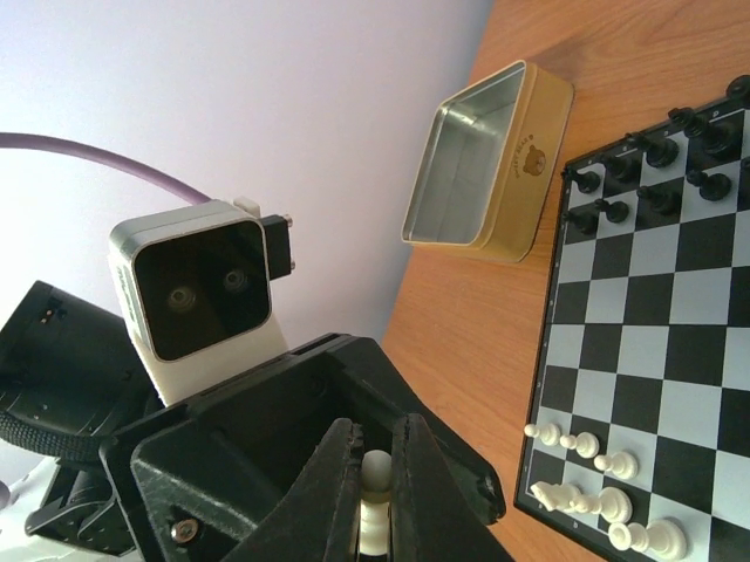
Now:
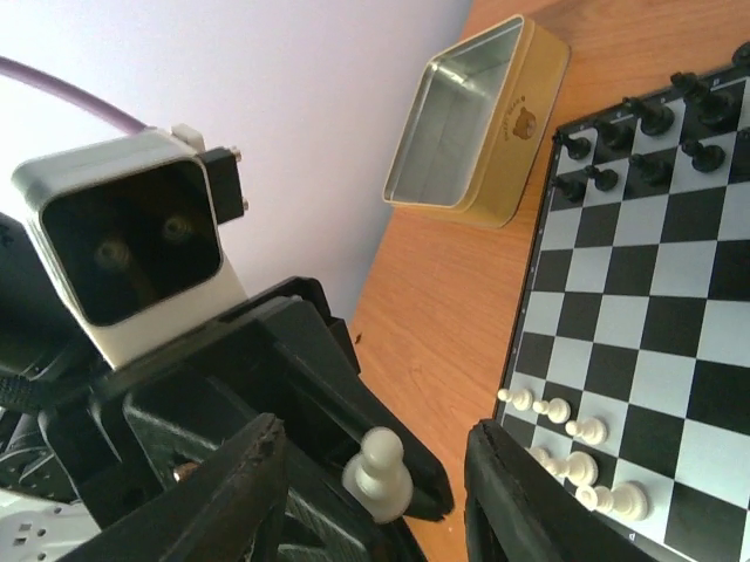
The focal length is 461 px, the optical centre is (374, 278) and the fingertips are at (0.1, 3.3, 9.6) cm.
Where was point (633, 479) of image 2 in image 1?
[668, 515]
